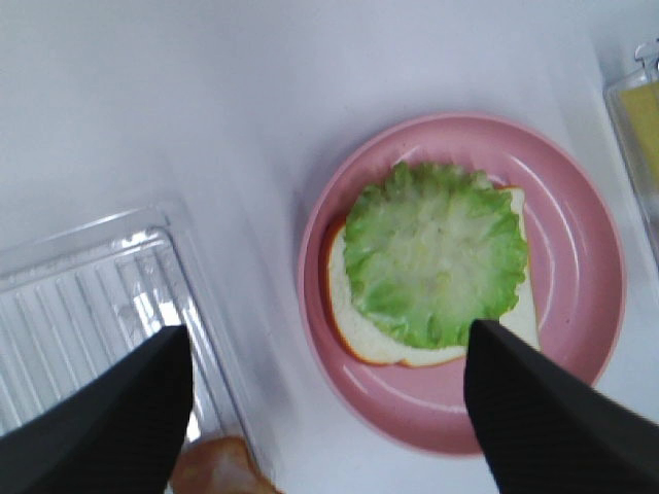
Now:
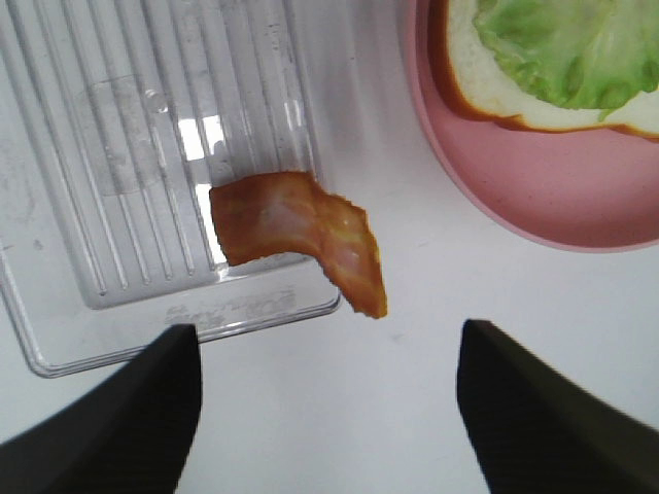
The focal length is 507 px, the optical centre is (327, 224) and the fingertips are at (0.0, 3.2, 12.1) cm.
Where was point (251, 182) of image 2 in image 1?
[202, 450]
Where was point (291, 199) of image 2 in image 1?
[236, 457]
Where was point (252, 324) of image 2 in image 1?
out of view
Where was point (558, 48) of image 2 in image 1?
[417, 312]
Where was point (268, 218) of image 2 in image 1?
[219, 476]
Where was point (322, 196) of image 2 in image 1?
[259, 477]
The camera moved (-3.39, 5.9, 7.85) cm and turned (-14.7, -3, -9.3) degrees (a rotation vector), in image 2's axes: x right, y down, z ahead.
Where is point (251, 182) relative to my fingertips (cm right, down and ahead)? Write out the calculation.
Same point in image 1: (202, 450)
Lens distortion: small
Without the rotation = (202, 450) rotated by (14.7, 3, 9.3) degrees = (216, 287)
Parallax in y = 287 − 182 = 105 px
Pixels from centre = 287 − 224 = 63 px
Depth = (focal length × move down − pixels from centre × move ahead) / parallax = (507 × 5.9 − 63 × 7.85) / 105 = (2991.3 − 494.55) / 105 = 2496.75 / 105 = 23.8 cm
Right of the camera = (x − centre x) × depth / focal length = (251 − 327) × 23.8 / 507 = -3.6 cm
Down from the camera = (y − centre y) × depth / focal length = (182 − 224) × 23.8 / 507 = -2.0 cm
From the fingertips = (right, down, depth) − fingertips = (-3.6, -2.0, 23.8) − (0.0, 3.2, 12.1) = (-3.6, -5.2, 11.7) cm
Between the fingers? no
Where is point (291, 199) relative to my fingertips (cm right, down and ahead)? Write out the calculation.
Same point in image 1: (236, 457)
Lens distortion: small
Without the rotation = (236, 457) rotated by (14.7, 3, 9.3) degrees = (246, 299)
Parallax in y = 299 − 199 = 100 px
Pixels from centre = 299 − 224 = 75 px
Depth = (focal length × move down − pixels from centre × move ahead) / parallax = (507 × 5.9 − 75 × 7.85) / 100 = (2991.3 − 588.75) / 100 = 2402.55 / 100 = 24.0 cm
Right of the camera = (x − centre x) × depth / focal length = (291 − 327) × 24.0 / 507 = -1.7 cm
Down from the camera = (y − centre y) × depth / focal length = (199 − 224) × 24.0 / 507 = -1.2 cm
From the fingertips = (right, down, depth) − fingertips = (-1.7, -1.2, 24.0) − (0.0, 3.2, 12.1) = (-1.7, -4.4, 11.9) cm
Between the fingers? no
